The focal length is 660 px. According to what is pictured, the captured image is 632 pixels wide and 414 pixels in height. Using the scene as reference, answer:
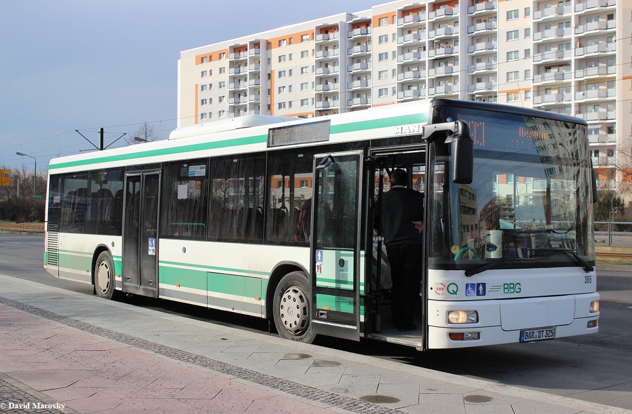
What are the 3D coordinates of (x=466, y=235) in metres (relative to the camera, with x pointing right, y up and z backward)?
(1.59, -0.31, -7.00)

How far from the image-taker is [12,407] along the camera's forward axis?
5535mm

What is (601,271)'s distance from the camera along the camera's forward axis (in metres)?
21.7

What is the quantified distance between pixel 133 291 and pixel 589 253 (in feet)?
27.6

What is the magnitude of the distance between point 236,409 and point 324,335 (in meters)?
3.57

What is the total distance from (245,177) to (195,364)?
143 inches

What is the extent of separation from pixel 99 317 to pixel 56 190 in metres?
6.48

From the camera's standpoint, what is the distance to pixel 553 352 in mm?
9156

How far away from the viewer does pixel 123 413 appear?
541cm

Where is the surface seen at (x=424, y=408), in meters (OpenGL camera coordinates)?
(0.92, -1.71, -5.59)

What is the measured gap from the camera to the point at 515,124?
295 inches

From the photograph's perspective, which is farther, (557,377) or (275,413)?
(557,377)

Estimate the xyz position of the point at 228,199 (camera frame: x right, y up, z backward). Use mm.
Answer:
(-1380, 119, -10383)

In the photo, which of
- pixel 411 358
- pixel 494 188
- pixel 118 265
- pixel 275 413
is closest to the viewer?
pixel 275 413

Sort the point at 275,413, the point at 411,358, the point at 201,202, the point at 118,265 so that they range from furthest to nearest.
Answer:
the point at 118,265 > the point at 201,202 > the point at 411,358 > the point at 275,413

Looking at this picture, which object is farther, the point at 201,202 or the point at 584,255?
the point at 201,202

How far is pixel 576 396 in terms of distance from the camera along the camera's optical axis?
21.7 feet

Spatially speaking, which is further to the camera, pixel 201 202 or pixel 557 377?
pixel 201 202

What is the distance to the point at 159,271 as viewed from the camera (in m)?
12.0

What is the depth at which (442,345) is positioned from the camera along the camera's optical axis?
6.89 m

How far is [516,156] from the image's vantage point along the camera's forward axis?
292 inches

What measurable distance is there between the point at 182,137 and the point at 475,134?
6.43m

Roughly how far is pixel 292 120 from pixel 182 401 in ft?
16.3
